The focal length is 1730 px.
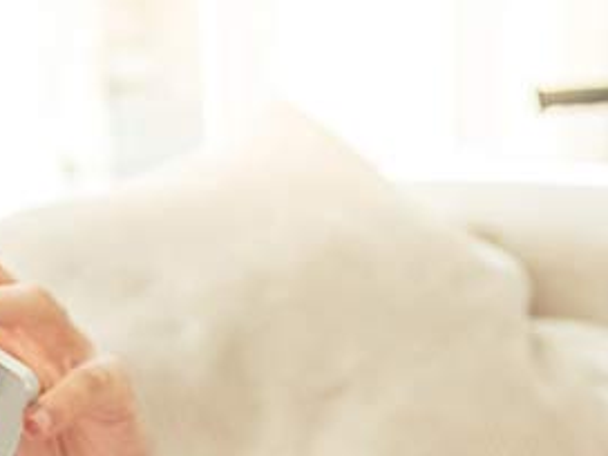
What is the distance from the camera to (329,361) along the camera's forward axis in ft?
4.97

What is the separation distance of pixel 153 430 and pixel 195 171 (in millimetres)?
372

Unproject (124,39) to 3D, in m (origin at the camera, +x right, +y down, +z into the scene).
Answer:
(-0.28, -0.30, 2.74)

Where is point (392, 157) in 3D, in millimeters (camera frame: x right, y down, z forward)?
(161, -129, 3179)

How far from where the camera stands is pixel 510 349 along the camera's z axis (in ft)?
5.40

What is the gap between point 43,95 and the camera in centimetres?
225

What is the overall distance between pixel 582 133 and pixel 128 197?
7.72ft

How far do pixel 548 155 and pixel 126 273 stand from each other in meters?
2.32

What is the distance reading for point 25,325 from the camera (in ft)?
3.70

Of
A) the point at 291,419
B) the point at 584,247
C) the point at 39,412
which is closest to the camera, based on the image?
the point at 39,412

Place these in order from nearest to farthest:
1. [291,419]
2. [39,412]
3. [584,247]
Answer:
[39,412] → [291,419] → [584,247]

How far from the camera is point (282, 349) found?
4.90ft

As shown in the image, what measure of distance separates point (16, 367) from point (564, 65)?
279 centimetres

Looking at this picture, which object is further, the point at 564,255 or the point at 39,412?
the point at 564,255

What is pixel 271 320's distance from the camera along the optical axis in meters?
1.50

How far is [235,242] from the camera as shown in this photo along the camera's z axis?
1.55 metres

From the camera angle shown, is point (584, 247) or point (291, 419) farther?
point (584, 247)

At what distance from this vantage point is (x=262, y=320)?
4.92 ft

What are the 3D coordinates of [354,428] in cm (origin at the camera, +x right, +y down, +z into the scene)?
(4, 17, 148)

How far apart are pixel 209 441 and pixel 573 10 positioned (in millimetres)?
2489

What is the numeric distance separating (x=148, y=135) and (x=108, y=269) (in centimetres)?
135

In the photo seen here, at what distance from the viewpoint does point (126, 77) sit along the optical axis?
2.72 m
